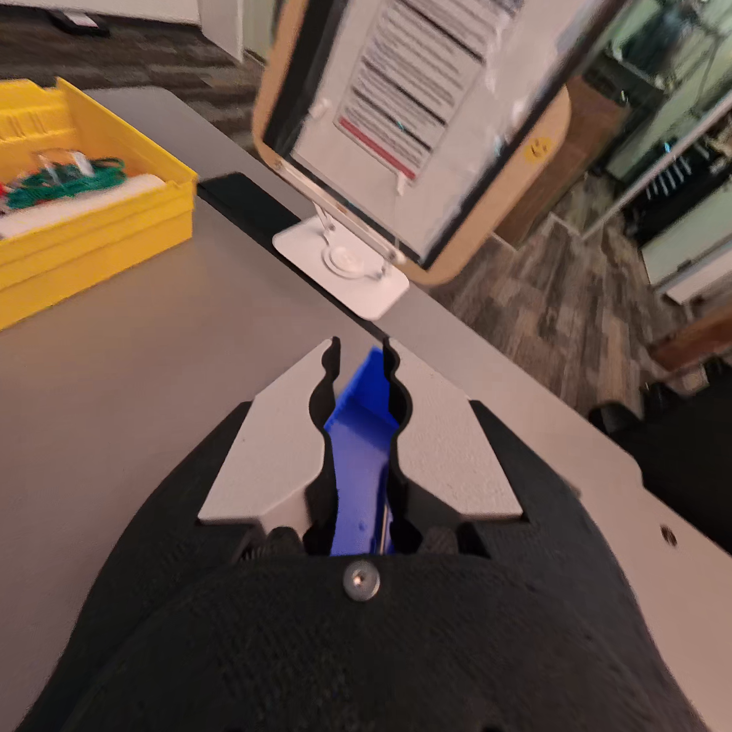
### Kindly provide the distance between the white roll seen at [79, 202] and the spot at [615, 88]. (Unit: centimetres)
690.3

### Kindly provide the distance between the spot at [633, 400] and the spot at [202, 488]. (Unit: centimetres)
263.0

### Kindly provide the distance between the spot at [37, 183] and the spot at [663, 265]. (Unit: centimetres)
475.4

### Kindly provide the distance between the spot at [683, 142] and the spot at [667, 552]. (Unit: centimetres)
358.8

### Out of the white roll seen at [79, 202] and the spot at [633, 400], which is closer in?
white roll seen at [79, 202]

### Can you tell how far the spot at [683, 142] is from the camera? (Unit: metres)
2.505

